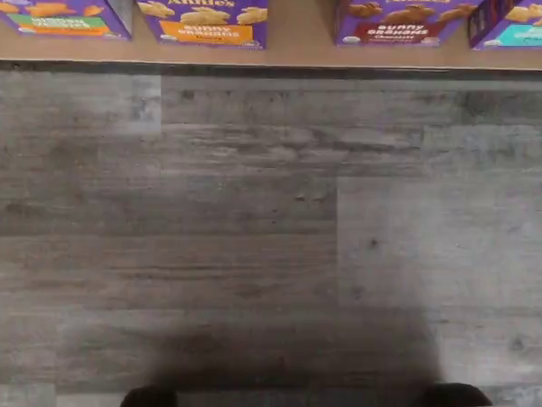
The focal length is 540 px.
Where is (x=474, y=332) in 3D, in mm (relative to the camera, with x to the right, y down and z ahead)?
(286, 182, 759)

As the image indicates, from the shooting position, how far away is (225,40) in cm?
67.2

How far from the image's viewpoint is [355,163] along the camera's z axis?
30.28 inches

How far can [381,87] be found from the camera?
2.547ft

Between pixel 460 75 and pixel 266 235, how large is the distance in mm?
361

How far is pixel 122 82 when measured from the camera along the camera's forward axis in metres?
0.769

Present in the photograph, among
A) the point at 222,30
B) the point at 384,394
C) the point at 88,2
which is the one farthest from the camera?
the point at 384,394

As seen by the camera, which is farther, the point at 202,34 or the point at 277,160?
the point at 277,160

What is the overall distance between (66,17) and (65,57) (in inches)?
3.41

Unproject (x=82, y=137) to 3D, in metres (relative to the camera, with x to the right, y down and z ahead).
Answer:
(-0.263, -0.091, 0.763)

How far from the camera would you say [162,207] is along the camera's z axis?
760 mm

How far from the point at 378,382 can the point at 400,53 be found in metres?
0.447

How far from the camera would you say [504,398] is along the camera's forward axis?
755mm

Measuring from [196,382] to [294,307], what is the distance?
6.66 inches

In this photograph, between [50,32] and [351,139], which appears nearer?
[50,32]

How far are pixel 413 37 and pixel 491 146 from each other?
0.704 ft

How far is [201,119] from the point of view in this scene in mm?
768

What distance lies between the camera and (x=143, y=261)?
0.754 meters

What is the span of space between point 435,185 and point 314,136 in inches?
7.35

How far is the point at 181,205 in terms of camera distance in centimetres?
76.0

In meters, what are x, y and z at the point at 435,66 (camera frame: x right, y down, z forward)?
(0.215, -0.179, 0.709)

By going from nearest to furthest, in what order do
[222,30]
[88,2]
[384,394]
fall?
[88,2] → [222,30] → [384,394]

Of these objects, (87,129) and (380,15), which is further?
(87,129)
